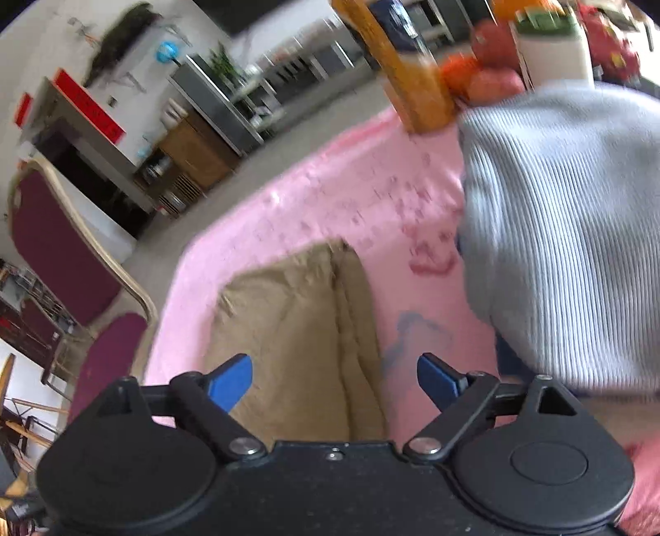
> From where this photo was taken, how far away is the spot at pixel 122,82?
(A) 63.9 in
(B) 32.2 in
(A) 63.9 in
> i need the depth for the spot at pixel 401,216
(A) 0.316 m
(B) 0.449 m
(A) 0.316 m
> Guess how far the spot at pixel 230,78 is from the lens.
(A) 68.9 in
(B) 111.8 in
(A) 68.9 in
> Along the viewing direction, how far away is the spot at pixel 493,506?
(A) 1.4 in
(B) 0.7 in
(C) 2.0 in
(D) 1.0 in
(A) 1.4 in
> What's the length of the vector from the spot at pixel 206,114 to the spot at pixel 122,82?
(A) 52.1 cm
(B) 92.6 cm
(B) 92.6 cm
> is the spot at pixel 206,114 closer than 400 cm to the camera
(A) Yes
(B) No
(A) Yes
